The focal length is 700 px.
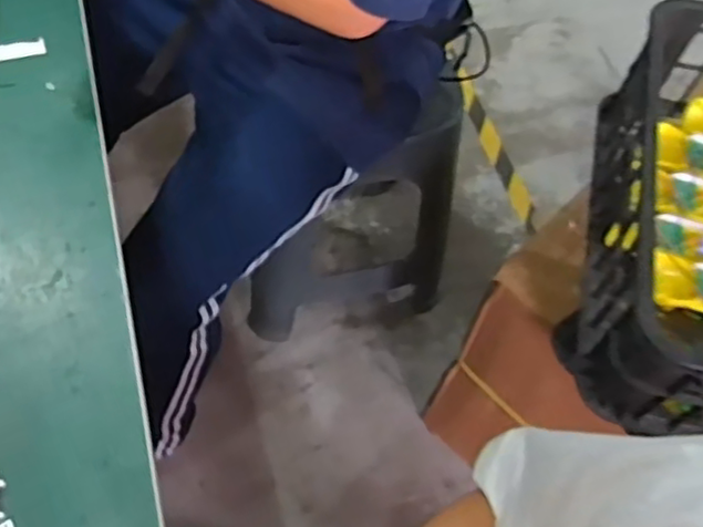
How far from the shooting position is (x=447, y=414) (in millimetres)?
1242

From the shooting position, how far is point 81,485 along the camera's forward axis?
1.555 feet

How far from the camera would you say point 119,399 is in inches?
20.04

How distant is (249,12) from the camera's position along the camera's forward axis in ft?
2.822

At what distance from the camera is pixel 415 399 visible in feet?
4.451

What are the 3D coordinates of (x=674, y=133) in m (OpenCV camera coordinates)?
(0.326, -0.133, 0.771)

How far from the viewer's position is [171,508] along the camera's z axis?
1169 mm

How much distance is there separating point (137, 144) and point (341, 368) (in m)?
0.680

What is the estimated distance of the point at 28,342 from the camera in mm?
529

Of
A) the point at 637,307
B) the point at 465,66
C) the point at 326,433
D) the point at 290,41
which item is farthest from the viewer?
the point at 326,433

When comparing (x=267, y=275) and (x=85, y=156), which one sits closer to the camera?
(x=85, y=156)

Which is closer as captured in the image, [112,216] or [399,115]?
[112,216]

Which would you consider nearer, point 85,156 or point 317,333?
point 85,156

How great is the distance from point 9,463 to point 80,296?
0.463ft

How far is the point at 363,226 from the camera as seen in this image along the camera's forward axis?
5.031ft

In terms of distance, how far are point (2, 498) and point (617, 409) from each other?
0.514 metres

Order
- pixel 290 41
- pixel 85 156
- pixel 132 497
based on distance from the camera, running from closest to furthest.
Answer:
pixel 132 497 < pixel 85 156 < pixel 290 41

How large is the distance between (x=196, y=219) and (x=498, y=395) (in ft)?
1.730

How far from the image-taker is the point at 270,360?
1.329 m

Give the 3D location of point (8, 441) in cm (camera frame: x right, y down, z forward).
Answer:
(-25.2, 13.0, 48.6)

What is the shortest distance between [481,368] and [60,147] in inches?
26.75

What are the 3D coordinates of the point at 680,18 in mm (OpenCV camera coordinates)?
(319, -241, 744)

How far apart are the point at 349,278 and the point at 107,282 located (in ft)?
2.857
